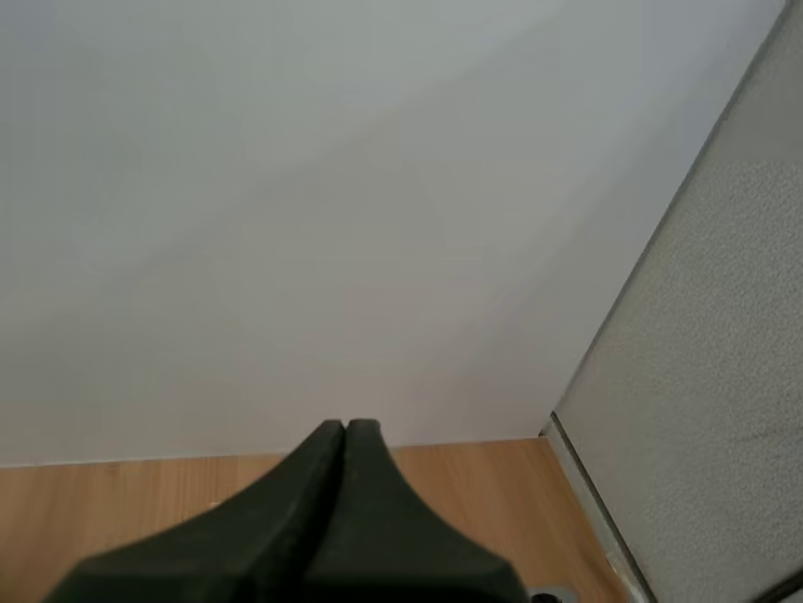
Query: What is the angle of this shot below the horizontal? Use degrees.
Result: ~37 degrees.
